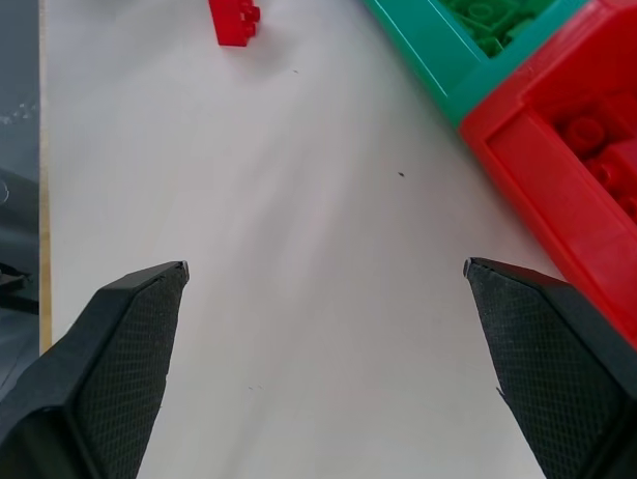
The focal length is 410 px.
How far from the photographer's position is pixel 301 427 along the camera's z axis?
0.518ft

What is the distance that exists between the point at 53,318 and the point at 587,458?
0.199 metres

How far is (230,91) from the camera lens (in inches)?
10.03

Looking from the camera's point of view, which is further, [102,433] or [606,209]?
[606,209]

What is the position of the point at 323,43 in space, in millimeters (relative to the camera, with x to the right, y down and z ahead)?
(3, -131, 273)

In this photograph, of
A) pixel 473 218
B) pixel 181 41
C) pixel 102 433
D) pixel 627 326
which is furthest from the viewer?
pixel 181 41

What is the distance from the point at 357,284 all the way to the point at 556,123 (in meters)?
0.119

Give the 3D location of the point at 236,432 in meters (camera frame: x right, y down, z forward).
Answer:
(-0.032, 0.075, 0.156)

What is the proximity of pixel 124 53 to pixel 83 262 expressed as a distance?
0.528 ft

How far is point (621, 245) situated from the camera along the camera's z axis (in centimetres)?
15.5

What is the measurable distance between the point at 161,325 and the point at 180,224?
0.132 meters

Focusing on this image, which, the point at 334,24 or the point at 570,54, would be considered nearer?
the point at 570,54

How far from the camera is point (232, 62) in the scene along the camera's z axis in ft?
0.878

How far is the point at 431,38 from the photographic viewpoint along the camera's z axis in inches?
8.31

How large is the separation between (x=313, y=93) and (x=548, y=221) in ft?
0.491

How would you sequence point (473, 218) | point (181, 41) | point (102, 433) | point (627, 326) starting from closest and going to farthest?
point (102, 433) → point (627, 326) → point (473, 218) → point (181, 41)

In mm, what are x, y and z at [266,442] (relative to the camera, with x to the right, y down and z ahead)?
(-20, 77, 155)

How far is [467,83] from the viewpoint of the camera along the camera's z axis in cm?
19.7

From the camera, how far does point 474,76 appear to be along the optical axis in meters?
0.195

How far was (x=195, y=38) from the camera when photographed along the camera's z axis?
28.1 cm

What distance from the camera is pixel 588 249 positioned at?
16.5cm

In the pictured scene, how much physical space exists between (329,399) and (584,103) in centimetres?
17.4

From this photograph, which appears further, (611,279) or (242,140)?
(242,140)
